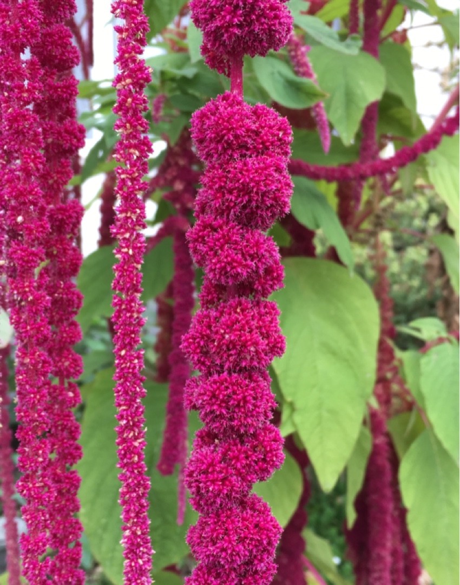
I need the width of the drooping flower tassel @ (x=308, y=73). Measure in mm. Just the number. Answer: 11
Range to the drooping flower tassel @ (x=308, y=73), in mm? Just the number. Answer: 622
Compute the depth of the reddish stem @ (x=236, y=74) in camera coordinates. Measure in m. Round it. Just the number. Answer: 0.37
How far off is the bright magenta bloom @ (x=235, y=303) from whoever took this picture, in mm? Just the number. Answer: 375
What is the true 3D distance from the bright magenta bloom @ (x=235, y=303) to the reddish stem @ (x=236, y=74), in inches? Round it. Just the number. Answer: 4
